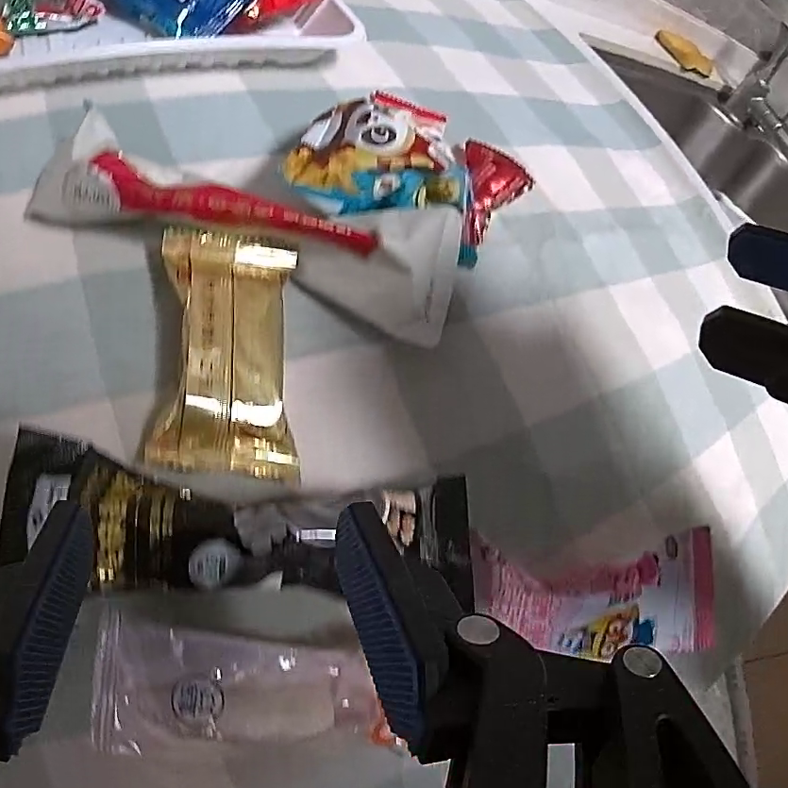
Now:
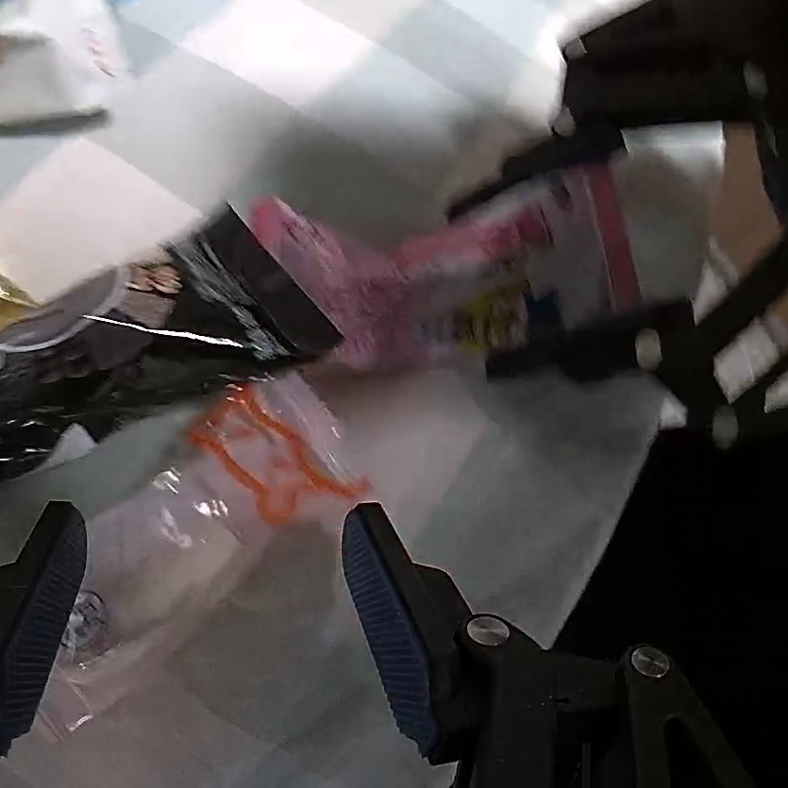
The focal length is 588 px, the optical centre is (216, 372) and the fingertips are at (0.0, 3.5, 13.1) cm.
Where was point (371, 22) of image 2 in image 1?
[604, 378]
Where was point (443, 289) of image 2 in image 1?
[581, 612]
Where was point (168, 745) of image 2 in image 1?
out of view
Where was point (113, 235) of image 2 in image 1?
[367, 441]
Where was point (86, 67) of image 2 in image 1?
[418, 308]
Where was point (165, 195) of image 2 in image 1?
[414, 435]
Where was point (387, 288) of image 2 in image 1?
[544, 608]
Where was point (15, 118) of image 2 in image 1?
[345, 304]
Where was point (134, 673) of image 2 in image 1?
[199, 753]
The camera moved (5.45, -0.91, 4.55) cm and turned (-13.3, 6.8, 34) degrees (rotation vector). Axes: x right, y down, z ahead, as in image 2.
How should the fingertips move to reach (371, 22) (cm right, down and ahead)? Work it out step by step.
Match in image 1: (604, 378)
Lens distortion: too large to triangulate
Depth ≈ 20.6 cm
Right of the camera ≈ 6.4 cm
Down from the camera ≈ -14.5 cm
Offset = (right, down, depth) − fingertips = (6.4, -14.5, 20.6) − (0.0, 3.5, 13.1) = (6.4, -18.0, 7.5) cm
Between the fingers? no
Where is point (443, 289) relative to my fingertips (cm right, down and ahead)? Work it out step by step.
Match in image 1: (581, 612)
Lens distortion: too large to triangulate
Depth ≈ 15.8 cm
Right of the camera ≈ 6.5 cm
Down from the camera ≈ -2.4 cm
Offset = (right, down, depth) − fingertips = (6.5, -2.4, 15.8) − (0.0, 3.5, 13.1) = (6.5, -5.9, 2.7) cm
Between the fingers? no
